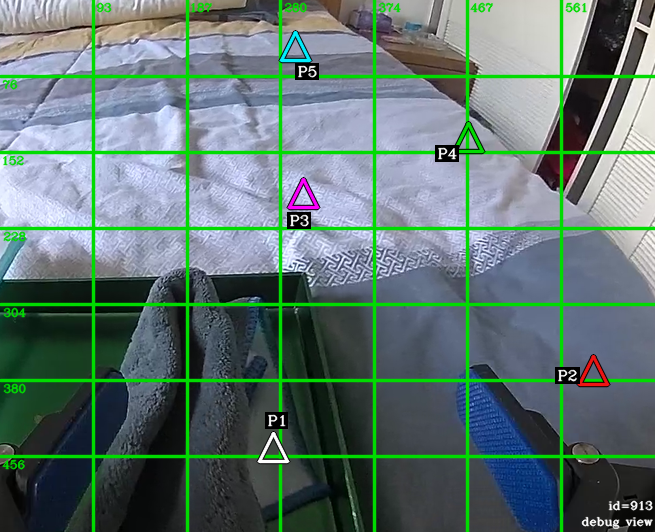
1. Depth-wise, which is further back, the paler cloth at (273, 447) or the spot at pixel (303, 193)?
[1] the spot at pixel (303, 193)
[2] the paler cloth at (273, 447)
[1] the spot at pixel (303, 193)
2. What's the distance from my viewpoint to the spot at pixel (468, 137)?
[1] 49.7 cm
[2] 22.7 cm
[1] 49.7 cm
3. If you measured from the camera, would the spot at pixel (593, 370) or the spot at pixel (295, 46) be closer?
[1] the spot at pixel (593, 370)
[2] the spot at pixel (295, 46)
[1] the spot at pixel (593, 370)
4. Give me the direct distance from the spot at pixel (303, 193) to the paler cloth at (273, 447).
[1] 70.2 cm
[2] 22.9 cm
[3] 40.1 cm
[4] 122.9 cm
[2] 22.9 cm
